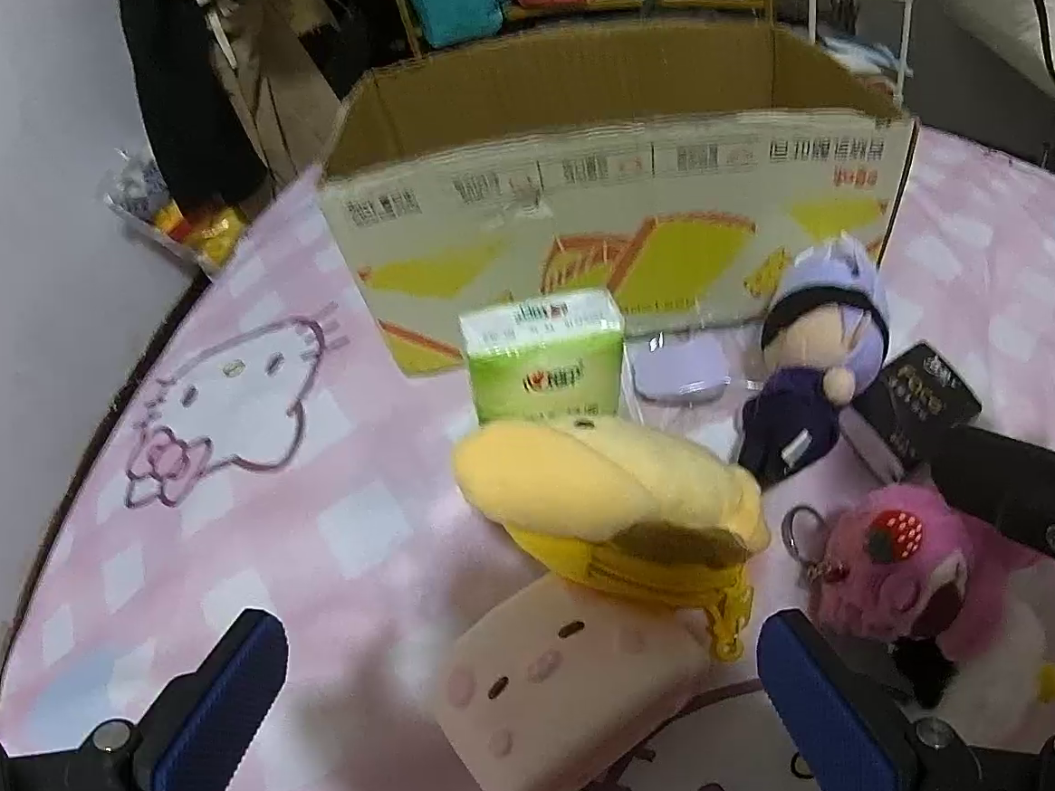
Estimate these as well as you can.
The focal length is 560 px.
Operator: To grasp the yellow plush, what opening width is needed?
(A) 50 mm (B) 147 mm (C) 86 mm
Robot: A
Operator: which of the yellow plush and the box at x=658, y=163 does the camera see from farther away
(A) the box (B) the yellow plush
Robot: A
